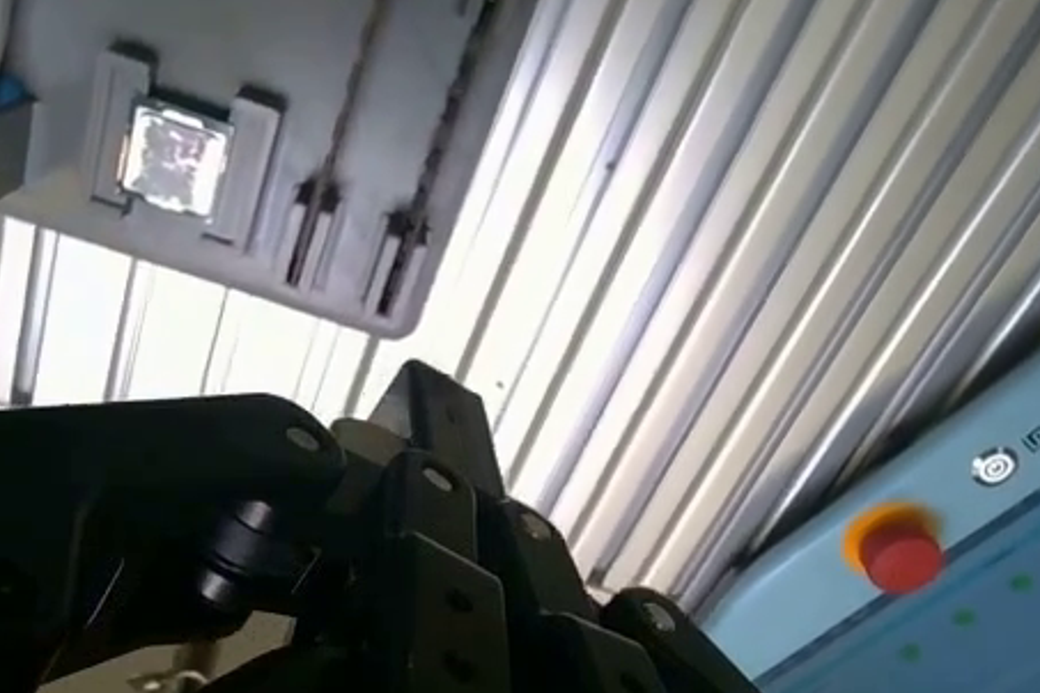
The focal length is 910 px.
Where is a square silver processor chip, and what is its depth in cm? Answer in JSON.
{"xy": [177, 148], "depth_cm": 32.6}
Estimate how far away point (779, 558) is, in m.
0.394
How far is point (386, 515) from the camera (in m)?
0.107
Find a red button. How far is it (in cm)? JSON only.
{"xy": [901, 556], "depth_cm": 36.4}
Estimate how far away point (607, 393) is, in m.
0.388
